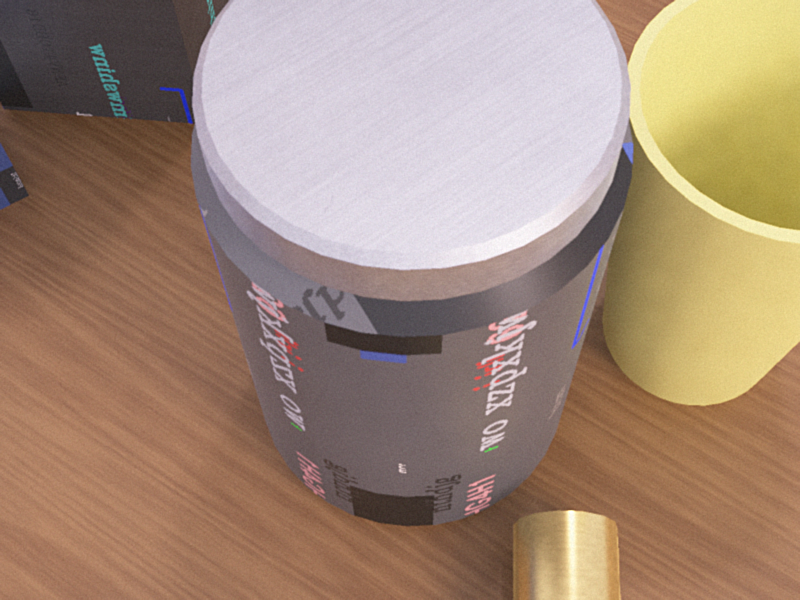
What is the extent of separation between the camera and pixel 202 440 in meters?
0.318

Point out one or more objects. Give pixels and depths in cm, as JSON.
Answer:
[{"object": "jar", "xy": [412, 231], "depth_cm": 18.5}]

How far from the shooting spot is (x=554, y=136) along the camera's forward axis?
0.194 m

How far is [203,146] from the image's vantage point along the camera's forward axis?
19.6 centimetres

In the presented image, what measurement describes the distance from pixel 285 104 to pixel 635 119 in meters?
0.080

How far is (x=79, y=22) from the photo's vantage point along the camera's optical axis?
33.1 cm

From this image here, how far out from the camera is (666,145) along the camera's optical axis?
293mm

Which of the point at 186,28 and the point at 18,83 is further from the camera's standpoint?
the point at 18,83

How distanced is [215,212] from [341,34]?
4.0 centimetres

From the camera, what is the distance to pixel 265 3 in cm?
20.9

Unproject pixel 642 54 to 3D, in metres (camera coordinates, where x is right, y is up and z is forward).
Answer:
(0.053, 0.054, 0.245)

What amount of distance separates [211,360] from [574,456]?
0.109 meters

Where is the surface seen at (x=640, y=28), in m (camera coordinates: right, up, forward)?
(0.084, 0.095, 0.388)

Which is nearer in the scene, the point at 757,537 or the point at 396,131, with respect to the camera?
the point at 396,131

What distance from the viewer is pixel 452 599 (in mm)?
295

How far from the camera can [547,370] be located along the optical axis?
23.7 centimetres

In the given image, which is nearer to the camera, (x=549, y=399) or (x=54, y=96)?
(x=549, y=399)

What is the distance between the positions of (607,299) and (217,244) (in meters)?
0.139
